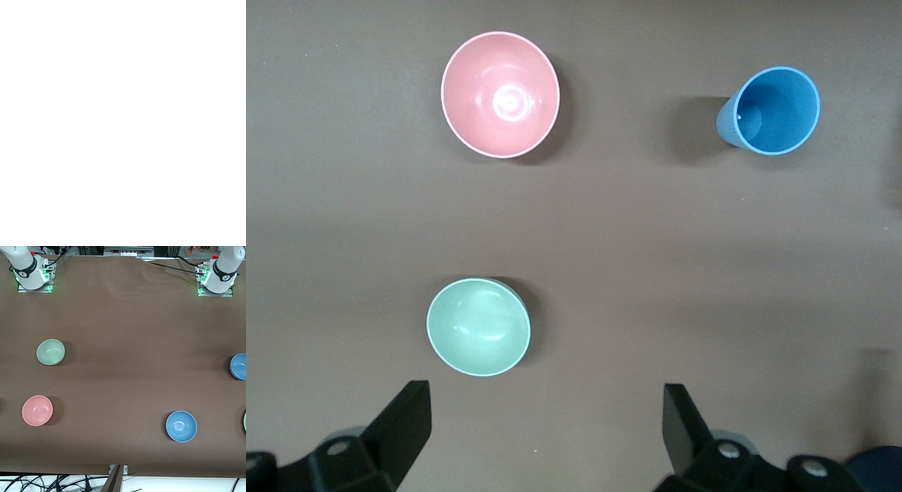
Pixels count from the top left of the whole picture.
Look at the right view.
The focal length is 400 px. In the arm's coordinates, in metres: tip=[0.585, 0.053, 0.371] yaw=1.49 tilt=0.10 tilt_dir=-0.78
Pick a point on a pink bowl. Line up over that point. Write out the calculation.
Pink bowl: at (500, 94)
Going straight down, the gripper lands at: (582, 239)
Offset right in the image ≈ -0.099 m
Offset up in the image ≈ 0.183 m
Image right, in the arm's axes = (cos(yaw), sin(yaw)) = (cos(1.49), sin(1.49)) = (0.081, 0.997)
Image up, in the arm's axes = (-sin(yaw), cos(yaw)) = (-0.997, 0.081)
Move = offset right × image right + offset up × image up = -0.099 × (0.081, 0.997) + 0.183 × (-0.997, 0.081) = (-0.190, -0.084) m
Goal = tip + move = (0.585, 0.053) + (-0.190, -0.084) = (0.395, -0.031) m
Length of the move = √((-0.190)² + (-0.084)²) = 0.208 m
Lined up already (within 0.02 m)? 0.208 ≥ 0.02, so no
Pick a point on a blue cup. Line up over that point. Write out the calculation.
Blue cup: at (774, 110)
Going straight down, the gripper lands at: (582, 239)
Offset right in the image ≈ 0.222 m
Offset up in the image ≈ 0.155 m
Image right, in the arm's axes = (cos(yaw), sin(yaw)) = (cos(1.49), sin(1.49)) = (0.081, 0.997)
Image up, in the arm's axes = (-sin(yaw), cos(yaw)) = (-0.997, 0.081)
Move = offset right × image right + offset up × image up = 0.222 × (0.081, 0.997) + 0.155 × (-0.997, 0.081) = (-0.137, 0.234) m
Goal = tip + move = (0.585, 0.053) + (-0.137, 0.234) = (0.448, 0.287) m
Length of the move = √((-0.137)² + 0.234²) = 0.271 m
Lined up already (within 0.02 m)? 0.271 ≥ 0.02, so no
